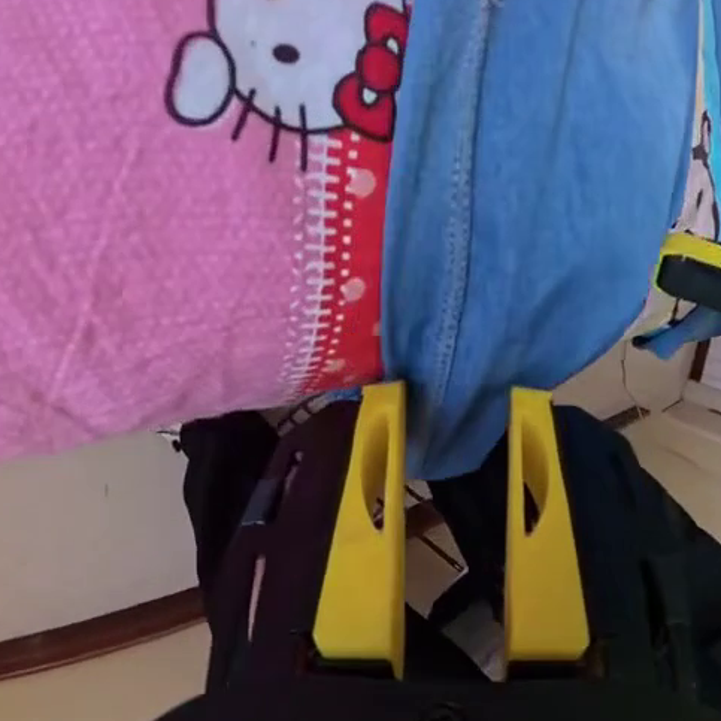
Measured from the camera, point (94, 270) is 10.4 cm away.
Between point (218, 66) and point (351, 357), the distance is 10.9 cm.
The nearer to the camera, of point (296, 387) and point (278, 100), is point (278, 100).
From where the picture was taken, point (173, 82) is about 9.5 cm away.
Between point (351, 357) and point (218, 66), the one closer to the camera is point (218, 66).
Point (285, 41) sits 10.4 cm from the camera.
